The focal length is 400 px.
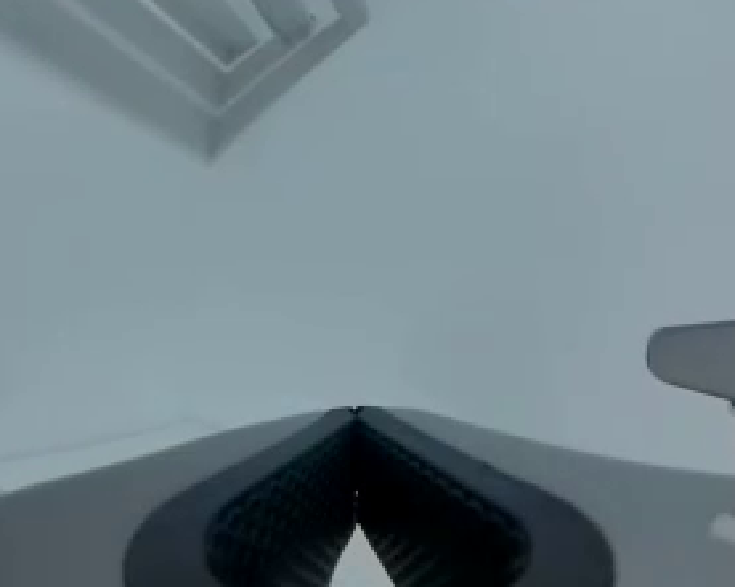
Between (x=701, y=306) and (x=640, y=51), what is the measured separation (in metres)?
0.381

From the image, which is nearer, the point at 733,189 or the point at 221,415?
the point at 733,189

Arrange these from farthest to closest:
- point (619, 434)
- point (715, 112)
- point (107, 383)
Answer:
1. point (107, 383)
2. point (619, 434)
3. point (715, 112)

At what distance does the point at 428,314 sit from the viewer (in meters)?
0.615

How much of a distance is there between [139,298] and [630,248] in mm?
851

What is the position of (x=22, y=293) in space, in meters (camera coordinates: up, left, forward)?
(-0.019, 0.539, 0.520)

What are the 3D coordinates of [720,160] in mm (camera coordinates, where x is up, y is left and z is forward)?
(170, -506, 439)

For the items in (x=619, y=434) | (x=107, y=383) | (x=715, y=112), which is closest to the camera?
(x=715, y=112)

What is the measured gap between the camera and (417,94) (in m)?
0.561

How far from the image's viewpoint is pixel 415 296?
2.022ft

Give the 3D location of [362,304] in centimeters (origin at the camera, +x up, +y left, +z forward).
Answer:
(-1.8, 0.8, 64.6)

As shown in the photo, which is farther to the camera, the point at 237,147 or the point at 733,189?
the point at 237,147

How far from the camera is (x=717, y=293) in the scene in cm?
47.0

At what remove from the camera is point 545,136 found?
0.517 metres

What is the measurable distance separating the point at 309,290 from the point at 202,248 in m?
0.236

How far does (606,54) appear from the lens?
46.3 centimetres

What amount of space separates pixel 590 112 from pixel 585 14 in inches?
6.13

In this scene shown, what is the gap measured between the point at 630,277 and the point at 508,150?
0.837 ft

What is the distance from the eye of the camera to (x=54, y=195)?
545 mm

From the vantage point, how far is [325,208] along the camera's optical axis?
639 millimetres

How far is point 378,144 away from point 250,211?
0.258 m

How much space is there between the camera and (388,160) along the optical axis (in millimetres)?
593

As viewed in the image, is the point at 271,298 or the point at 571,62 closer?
the point at 571,62
